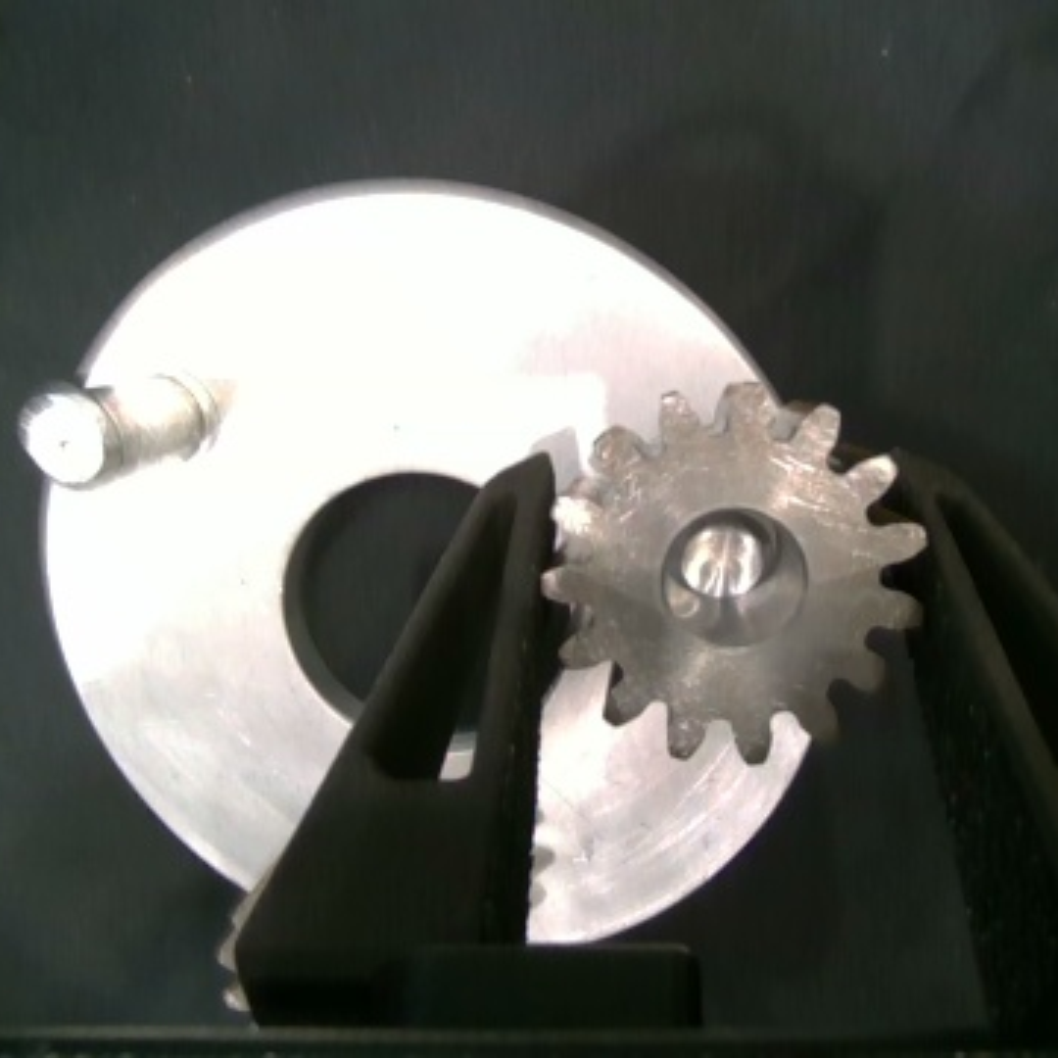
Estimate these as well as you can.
gripper aperture needed for the bare pin, in centimeters? Answer in JSON. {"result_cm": 1.3}
I'm curious how long the bare pin is. [centimeters] Answer in JSON. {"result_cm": 3.0}
Depth of the bare pin from the viewer, in centimeters? Answer in JSON. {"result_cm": 13.5}
